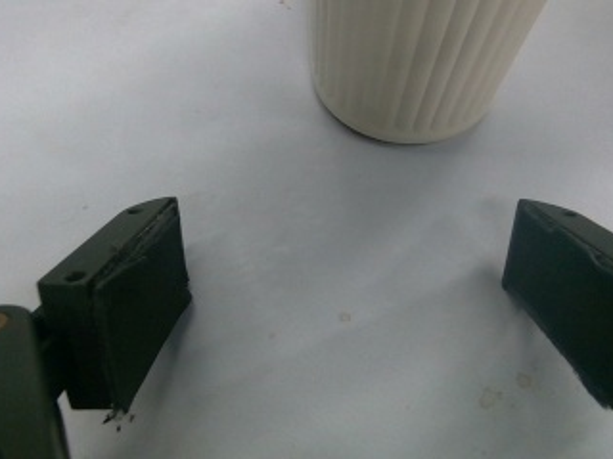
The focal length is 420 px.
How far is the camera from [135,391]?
0.072m

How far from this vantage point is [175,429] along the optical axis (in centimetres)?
9.1

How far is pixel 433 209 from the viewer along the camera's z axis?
113 millimetres

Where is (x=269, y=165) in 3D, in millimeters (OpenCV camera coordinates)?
(-11, -18, 119)

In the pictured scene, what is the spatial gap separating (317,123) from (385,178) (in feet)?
0.090

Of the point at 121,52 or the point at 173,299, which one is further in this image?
the point at 121,52

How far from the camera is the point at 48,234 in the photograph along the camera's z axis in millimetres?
111

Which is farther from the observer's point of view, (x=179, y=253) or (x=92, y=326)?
(x=179, y=253)

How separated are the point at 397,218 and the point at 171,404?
2.81 inches

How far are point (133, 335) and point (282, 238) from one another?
48 mm

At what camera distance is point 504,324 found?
0.326ft

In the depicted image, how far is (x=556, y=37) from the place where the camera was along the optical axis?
0.140m

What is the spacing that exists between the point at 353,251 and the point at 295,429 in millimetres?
44

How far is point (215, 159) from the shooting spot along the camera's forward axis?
120 millimetres

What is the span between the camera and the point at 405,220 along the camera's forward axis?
0.366 feet

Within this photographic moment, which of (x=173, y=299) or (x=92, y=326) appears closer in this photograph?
(x=92, y=326)

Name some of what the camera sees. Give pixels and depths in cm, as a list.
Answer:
- cream bottle [416,65]: 9.7 cm

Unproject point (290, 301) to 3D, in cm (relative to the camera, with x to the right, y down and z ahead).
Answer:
(-0.4, 1.8, 10.3)
